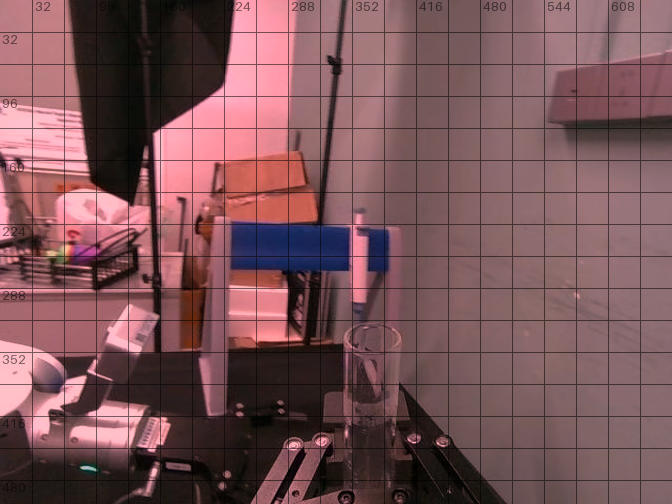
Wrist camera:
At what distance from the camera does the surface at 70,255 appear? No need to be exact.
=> The camera depth at the surface at 70,255 is 4 ft.
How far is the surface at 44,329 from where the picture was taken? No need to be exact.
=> Relative to the camera, the surface at 44,329 sits at a depth of 4 ft.
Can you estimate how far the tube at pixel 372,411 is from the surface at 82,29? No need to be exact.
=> Between the surface at 82,29 and the tube at pixel 372,411, the distance is 4 ft.
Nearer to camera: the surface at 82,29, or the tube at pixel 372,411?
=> Comparing the surface at 82,29 with the tube at pixel 372,411, the nearer to the camera is the tube at pixel 372,411.
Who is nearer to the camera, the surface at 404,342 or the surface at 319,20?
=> From the camera's viewpoint, the closer of the surface at 404,342 and the surface at 319,20 is the surface at 404,342.
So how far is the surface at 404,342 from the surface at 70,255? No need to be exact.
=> The 3D distance between the surface at 404,342 and the surface at 70,255 comes to 3 ft.
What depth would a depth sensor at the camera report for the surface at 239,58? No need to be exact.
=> From the lens, the surface at 239,58 is about 8 ft away.
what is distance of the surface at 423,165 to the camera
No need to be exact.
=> Relative to the camera, the surface at 423,165 sits at a depth of 4 ft.
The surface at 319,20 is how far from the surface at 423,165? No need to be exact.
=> The segment joining the surface at 423,165 and the surface at 319,20 has a length of 4 ft.
